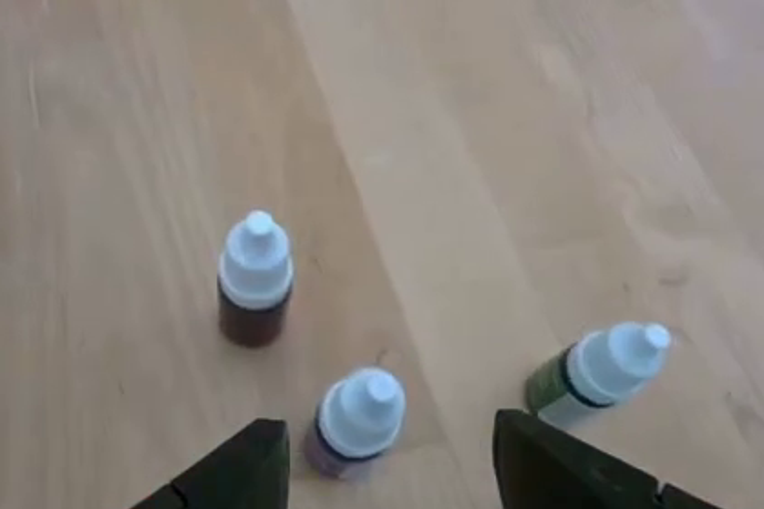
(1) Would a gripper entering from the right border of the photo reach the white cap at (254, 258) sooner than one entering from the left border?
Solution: No
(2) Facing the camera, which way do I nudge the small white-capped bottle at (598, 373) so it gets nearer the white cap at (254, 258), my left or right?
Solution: Right
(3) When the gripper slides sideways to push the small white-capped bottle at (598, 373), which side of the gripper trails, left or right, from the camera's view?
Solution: Left
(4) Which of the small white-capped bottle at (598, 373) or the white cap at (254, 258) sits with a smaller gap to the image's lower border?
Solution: The small white-capped bottle
